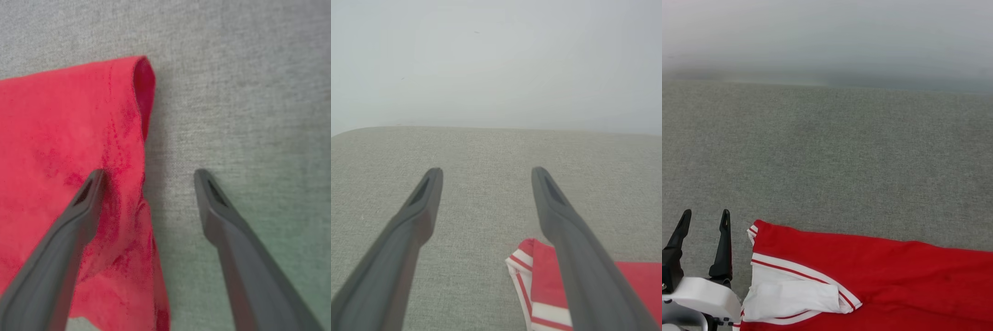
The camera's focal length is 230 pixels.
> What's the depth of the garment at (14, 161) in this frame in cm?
13.0cm.
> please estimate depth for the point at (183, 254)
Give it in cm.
10.8cm.
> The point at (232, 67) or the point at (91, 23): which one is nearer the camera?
The point at (232, 67).
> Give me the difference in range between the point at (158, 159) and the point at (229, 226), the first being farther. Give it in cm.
3.2cm.
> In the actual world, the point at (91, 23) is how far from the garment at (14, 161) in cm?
9.5cm.
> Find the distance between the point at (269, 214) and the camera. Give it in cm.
9.9cm.
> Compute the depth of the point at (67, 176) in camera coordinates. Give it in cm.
12.1cm.
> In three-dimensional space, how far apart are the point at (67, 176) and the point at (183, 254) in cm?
7.4cm.
